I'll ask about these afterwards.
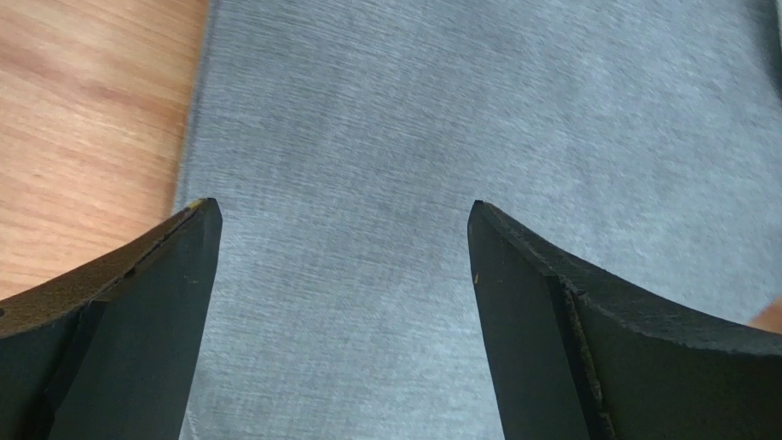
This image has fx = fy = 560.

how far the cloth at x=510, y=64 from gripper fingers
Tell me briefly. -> About 11.8 centimeters from the cloth at x=510, y=64.
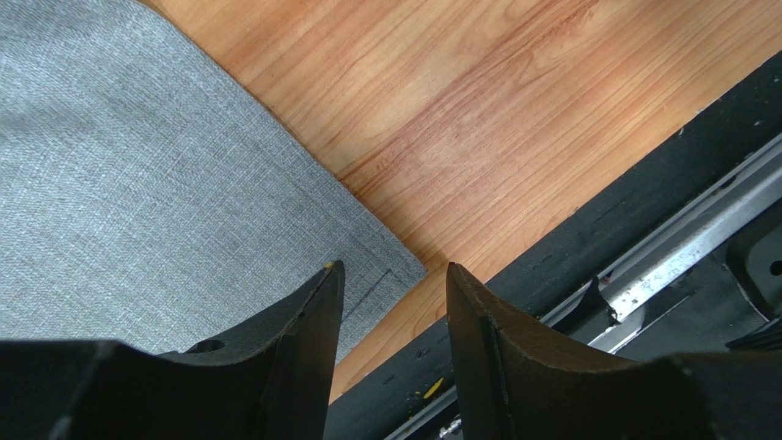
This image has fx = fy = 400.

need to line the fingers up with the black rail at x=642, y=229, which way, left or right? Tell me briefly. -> Confirmed: right.
